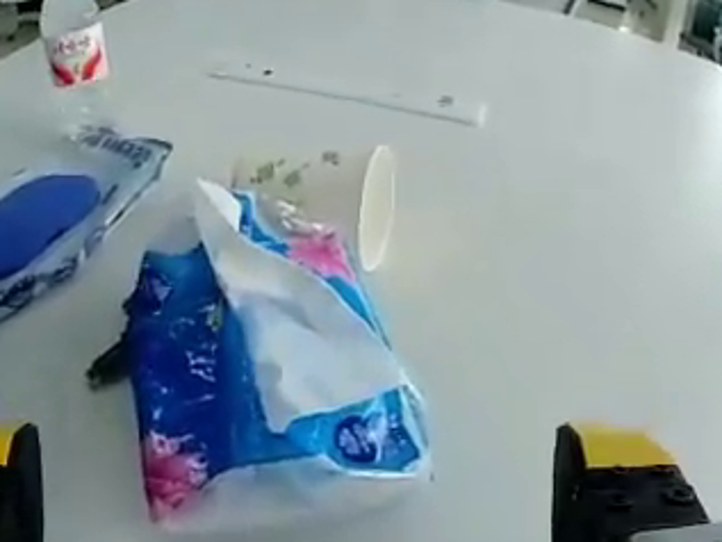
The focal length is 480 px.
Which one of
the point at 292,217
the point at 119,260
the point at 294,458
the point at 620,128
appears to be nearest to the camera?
the point at 294,458

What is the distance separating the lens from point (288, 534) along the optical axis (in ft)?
0.601

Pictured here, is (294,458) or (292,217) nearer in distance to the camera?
(294,458)

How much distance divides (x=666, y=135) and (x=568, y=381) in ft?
1.287

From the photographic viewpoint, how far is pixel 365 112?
17.45 inches

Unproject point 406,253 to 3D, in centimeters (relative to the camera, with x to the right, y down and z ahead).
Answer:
(2.9, -1.1, 30.9)

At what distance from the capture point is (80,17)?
0.313 meters

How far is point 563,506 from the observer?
8.6 cm

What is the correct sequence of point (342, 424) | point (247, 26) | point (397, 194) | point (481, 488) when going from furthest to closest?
point (247, 26) → point (397, 194) → point (481, 488) → point (342, 424)

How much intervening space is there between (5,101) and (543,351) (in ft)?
2.097

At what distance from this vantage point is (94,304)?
0.851 ft

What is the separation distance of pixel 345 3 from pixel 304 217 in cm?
66.3

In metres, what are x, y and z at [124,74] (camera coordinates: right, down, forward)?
(-0.288, -0.241, 0.508)

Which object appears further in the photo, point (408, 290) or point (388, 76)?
point (388, 76)

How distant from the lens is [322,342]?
0.158 meters

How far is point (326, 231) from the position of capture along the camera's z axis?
246 mm

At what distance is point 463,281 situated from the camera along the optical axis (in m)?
0.294

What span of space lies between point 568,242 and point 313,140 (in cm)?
22.6

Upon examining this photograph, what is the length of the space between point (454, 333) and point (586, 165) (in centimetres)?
24.5

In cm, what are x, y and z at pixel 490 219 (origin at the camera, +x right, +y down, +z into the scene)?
(9.4, -3.5, 33.9)

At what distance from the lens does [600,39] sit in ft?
2.377

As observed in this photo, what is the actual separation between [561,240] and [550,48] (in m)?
0.463

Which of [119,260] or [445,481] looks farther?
[119,260]
